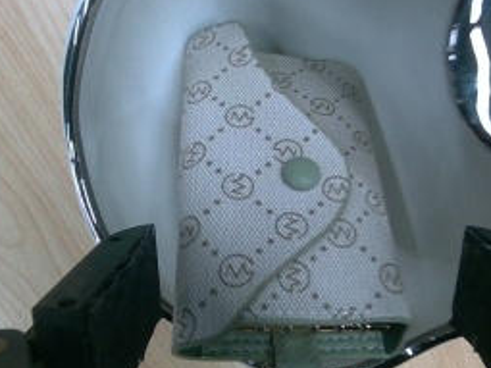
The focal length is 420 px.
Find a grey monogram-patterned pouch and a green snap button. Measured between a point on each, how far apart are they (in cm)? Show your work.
Grey monogram-patterned pouch: at (293, 303), depth ≈ 10.5 cm
Green snap button: at (301, 170), depth ≈ 11.5 cm
Gap across the image ≈ 3.5 cm
Depth gap = 11.5 − 10.5 = 1.0 cm
Straight-line distance = √(gap across the image² + depth gap²) = √(3.5² + 1.0²) = 3.6 cm
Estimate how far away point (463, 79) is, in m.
0.082
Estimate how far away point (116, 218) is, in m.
0.116
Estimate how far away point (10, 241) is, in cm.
16.9
